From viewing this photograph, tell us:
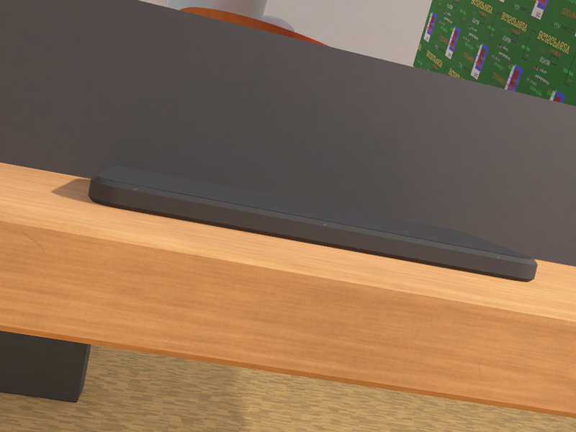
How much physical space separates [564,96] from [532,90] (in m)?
0.036

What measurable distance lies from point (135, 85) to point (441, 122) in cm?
13.6

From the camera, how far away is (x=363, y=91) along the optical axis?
31.2cm

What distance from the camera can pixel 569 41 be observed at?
1.344 ft

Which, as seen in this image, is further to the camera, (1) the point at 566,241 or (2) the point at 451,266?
(1) the point at 566,241

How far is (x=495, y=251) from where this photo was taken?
0.242 metres

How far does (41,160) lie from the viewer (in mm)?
287

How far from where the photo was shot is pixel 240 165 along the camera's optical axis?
0.305m

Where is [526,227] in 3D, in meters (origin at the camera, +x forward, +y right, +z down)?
(0.338, 0.114, 0.005)

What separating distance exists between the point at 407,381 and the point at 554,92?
286mm

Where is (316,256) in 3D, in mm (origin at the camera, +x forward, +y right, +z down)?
(202, 8, 12)

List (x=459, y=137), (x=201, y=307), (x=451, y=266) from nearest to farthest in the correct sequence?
(x=201, y=307) < (x=451, y=266) < (x=459, y=137)

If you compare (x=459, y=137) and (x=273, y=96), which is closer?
(x=273, y=96)

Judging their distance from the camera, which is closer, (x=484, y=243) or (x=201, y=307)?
(x=201, y=307)

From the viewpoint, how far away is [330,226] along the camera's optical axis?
0.227m

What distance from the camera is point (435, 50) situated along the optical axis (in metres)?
0.595

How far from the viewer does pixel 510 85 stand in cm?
46.9

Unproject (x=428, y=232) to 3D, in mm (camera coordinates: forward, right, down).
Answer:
(267, 53, 6)

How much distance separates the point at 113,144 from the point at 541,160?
196 mm

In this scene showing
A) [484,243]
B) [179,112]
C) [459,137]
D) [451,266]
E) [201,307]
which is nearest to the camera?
[201,307]

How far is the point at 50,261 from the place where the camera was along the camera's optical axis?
17.2 cm

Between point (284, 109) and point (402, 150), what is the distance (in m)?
0.058

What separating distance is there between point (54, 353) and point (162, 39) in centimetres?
174.9
